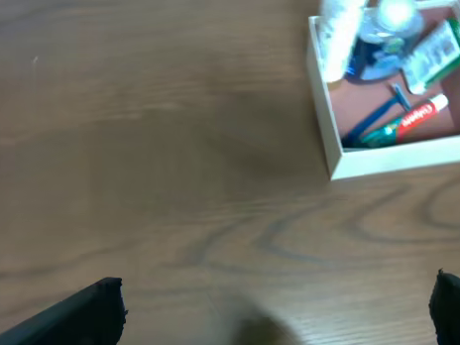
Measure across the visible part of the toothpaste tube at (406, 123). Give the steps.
Actual size ≈ 12.7 cm
Opposite edges: (367, 146), (447, 101)
Size in the image = √((447 - 367)² + (146 - 101)²) = 92 px
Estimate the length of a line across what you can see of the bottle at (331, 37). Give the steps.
Actual size ≈ 4.3 cm
Opposite edges: (319, 34), (354, 43)
Size in the image = √((354 - 319)² + (43 - 34)²) = 36 px
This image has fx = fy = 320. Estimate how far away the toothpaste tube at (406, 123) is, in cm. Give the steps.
Depth = focal length · actual size / size in the image = 320 · 12.7 / 92 = 44.2 cm
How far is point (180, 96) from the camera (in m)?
0.482
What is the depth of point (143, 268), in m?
0.410
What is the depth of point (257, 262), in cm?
40.5
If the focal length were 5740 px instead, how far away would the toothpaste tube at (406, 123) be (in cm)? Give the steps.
Depth = focal length · actual size / size in the image = 5740 · 12.7 / 92 = 792.4 cm
